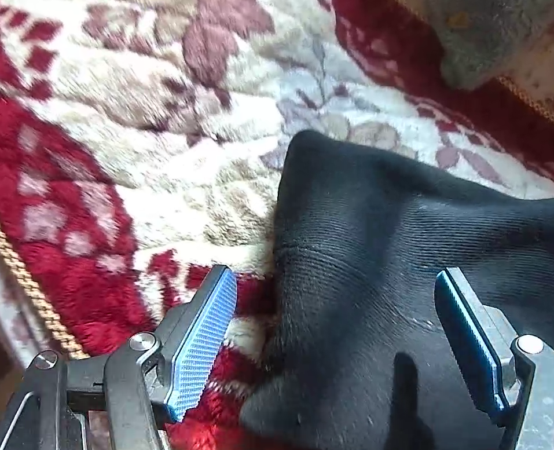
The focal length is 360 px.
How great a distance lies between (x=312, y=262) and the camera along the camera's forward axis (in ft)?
0.431

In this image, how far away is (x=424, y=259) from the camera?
0.537ft

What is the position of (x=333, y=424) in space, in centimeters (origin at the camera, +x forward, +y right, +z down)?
(10.0, 1.5, 6.4)

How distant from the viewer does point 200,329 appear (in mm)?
93

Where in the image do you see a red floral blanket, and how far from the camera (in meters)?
(119,87), 0.229 meters

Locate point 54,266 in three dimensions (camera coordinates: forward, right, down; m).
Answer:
(0.193, -0.142, 0.029)

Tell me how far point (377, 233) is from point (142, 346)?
0.366 feet

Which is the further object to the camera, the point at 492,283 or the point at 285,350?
the point at 492,283

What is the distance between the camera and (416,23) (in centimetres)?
37.4

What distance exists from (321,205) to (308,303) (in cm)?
4.9

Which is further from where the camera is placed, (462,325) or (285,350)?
(285,350)

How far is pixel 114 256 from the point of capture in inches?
8.35

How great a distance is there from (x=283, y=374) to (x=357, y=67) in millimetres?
349

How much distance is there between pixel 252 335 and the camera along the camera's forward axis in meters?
0.183

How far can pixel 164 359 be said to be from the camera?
79 millimetres

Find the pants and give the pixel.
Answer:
[432,301]

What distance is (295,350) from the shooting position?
116 millimetres

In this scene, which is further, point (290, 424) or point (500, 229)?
point (500, 229)

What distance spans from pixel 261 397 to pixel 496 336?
0.082 metres
